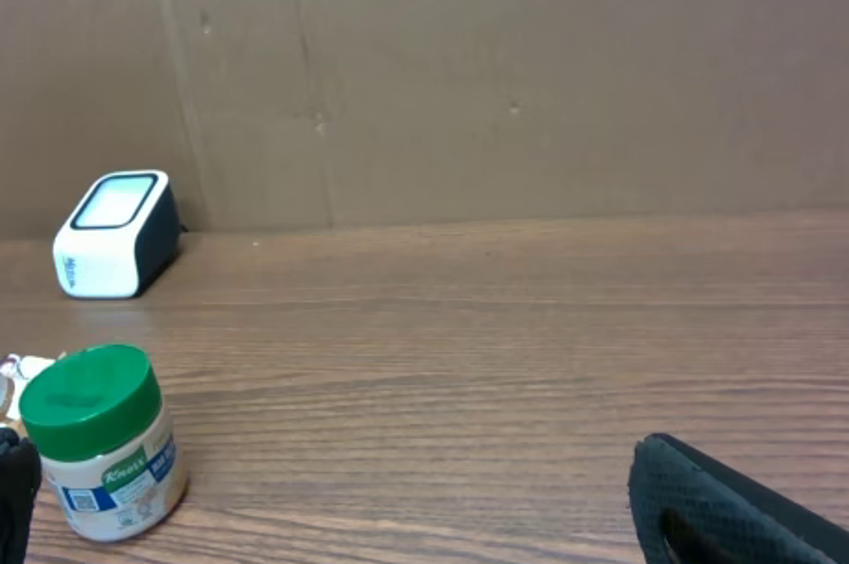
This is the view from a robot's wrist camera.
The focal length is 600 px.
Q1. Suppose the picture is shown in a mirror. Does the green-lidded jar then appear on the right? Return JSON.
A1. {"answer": "yes"}

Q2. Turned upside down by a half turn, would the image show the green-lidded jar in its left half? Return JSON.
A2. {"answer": "no"}

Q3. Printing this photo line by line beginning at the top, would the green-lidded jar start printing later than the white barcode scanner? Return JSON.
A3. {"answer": "yes"}

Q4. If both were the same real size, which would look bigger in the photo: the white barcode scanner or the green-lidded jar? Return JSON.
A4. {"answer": "the green-lidded jar"}

